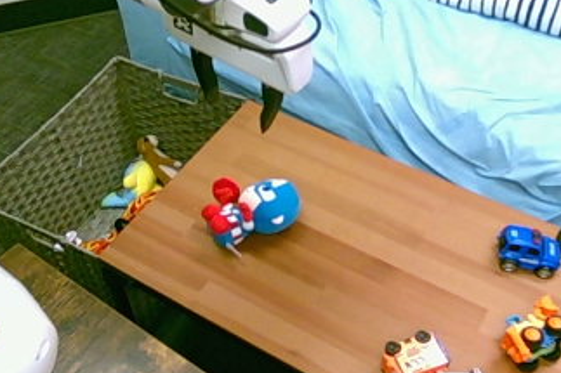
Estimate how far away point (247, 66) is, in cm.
79.5
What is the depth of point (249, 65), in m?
0.791
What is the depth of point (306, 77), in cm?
77.5
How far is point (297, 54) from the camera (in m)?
0.744
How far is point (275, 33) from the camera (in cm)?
71.2
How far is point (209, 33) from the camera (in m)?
0.798
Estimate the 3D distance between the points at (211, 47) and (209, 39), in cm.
1.3
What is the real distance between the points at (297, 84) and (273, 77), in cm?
3.1
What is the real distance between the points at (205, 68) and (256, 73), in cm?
9.7
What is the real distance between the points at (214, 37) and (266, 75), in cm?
7.7
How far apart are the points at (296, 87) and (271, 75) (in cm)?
3.3
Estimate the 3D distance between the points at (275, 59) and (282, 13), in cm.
5.5
